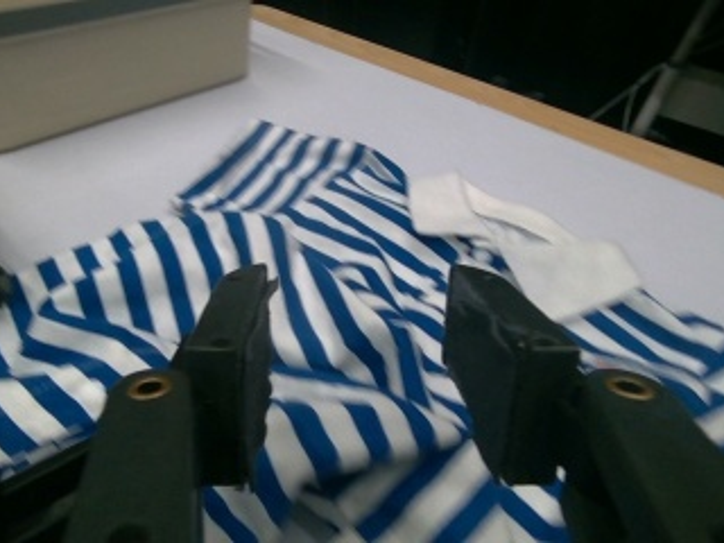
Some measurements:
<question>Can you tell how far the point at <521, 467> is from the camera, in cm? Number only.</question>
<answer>8</answer>
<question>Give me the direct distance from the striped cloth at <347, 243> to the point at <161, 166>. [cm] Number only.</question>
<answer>15</answer>
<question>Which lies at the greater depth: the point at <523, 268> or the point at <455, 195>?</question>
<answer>point at <455, 195></answer>
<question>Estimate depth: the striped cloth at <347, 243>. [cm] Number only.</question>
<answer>28</answer>
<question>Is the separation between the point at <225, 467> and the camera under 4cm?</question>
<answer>no</answer>
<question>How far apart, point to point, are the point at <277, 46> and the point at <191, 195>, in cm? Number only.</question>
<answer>28</answer>
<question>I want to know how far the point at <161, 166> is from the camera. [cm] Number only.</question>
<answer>33</answer>
